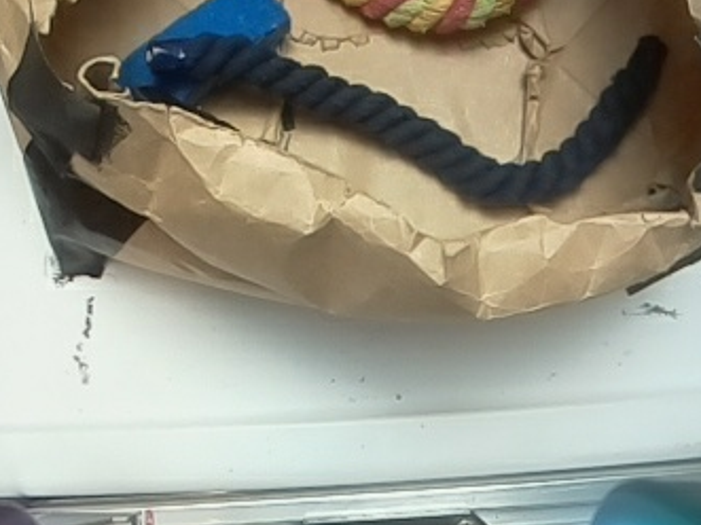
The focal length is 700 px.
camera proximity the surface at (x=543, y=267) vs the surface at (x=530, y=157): the surface at (x=543, y=267)
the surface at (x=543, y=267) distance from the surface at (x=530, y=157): 11.9 cm
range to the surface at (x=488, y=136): 31.2 cm
